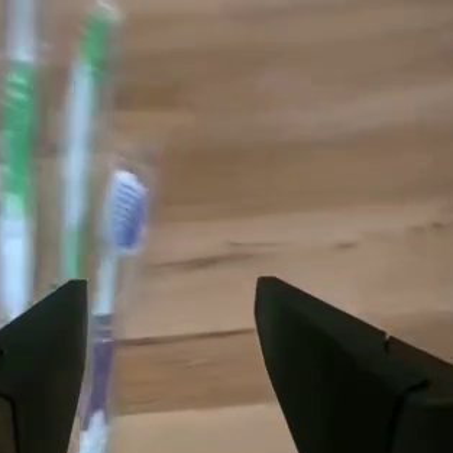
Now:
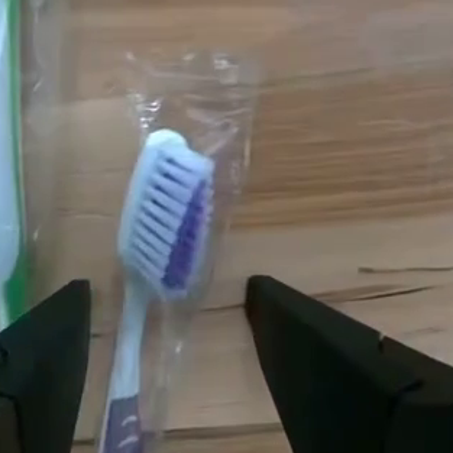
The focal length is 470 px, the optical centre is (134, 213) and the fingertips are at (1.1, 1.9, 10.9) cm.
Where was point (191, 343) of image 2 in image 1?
[142, 284]
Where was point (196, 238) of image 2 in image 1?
[140, 225]
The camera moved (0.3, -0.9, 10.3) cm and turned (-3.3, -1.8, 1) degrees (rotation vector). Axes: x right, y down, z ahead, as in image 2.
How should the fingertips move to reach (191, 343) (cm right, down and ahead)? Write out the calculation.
Same point in image 1: (142, 284)
Lens distortion: small
With the camera's turn undone = (142, 284) rotated by (3.3, 1.8, -1) degrees = (158, 256)
Shift in y = 256 - 343 = -87 px
Pixels from centre = 256 - 213 = 43 px
Depth = (focal length × move down - pixels from centre × move ahead) / shift = (470 × (-0.9) - 43 × 10.3) / (-87) = (-423 - 442.9) / (-87) = -865.9 / (-87) = 10.0 cm
Right of the camera = (x - centre x) × depth / focal length = (191 - 134) × 10.0 / 470 = 1.2 cm
Down from the camera = (y - centre y) × depth / focal length = (343 - 213) × 10.0 / 470 = 2.8 cm
From the fingertips = (right, down, depth) - fingertips = (1.2, 2.8, 10.0) - (1.1, 1.9, 10.9) = (0.1, 0.9, -0.9) cm
Between the fingers? yes
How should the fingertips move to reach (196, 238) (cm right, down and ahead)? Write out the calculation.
Same point in image 1: (140, 225)
Lens distortion: too large to triangulate
Depth by eye ≈ 9.2 cm
Right of the camera = (x - centre x) × depth / focal length = (196 - 134) × 9.2 / 470 = 1.2 cm
Down from the camera = (y - centre y) × depth / focal length = (238 - 213) × 9.2 / 470 = 0.5 cm
From the fingertips = (right, down, depth) - fingertips = (1.2, 0.5, 9.2) - (1.1, 1.9, 10.9) = (0.1, -1.4, -1.7) cm
Between the fingers? no
